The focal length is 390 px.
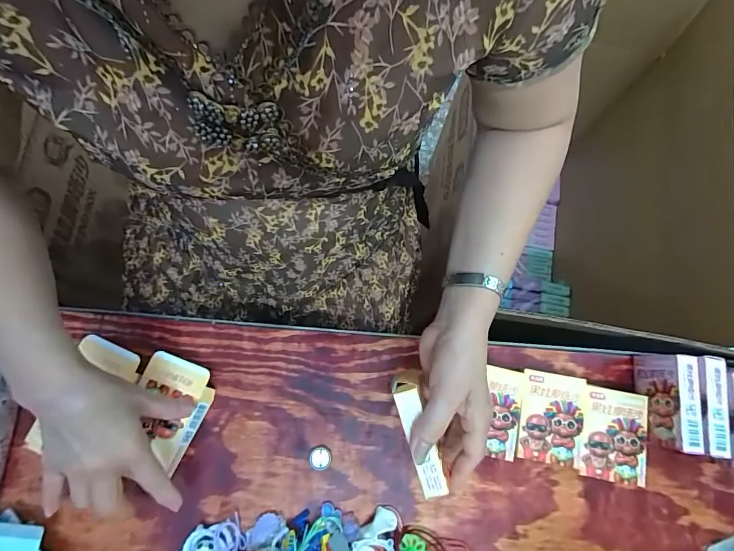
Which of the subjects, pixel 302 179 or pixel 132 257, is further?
pixel 132 257

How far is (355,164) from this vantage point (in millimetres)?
261

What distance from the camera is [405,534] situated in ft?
1.34

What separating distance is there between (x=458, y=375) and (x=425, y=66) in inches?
8.83

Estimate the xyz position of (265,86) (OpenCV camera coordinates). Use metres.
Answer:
(-0.055, -0.103, 0.215)

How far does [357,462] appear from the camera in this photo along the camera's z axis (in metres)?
0.43

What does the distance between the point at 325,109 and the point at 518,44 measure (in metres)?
0.13

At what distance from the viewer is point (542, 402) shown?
422mm

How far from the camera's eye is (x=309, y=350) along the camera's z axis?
0.45m

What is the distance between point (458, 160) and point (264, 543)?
2.197 feet

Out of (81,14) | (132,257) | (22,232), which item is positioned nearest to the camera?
(81,14)

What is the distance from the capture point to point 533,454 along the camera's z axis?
41.0 centimetres

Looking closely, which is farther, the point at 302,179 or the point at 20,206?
the point at 20,206

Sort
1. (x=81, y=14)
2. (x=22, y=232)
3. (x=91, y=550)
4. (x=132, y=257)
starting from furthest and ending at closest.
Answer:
(x=132, y=257) > (x=91, y=550) > (x=22, y=232) > (x=81, y=14)

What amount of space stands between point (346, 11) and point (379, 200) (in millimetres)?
246

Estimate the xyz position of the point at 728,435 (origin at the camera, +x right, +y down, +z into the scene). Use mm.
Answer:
(347, 154, 379)

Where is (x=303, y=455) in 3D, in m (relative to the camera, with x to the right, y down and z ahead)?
(-0.069, 0.196, 0.429)

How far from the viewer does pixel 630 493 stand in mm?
426

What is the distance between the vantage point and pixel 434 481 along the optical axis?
0.33m

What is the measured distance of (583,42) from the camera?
265 millimetres

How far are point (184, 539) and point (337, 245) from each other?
13.38 inches

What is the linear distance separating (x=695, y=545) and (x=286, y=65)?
0.59 metres

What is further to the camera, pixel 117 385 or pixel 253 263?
pixel 253 263
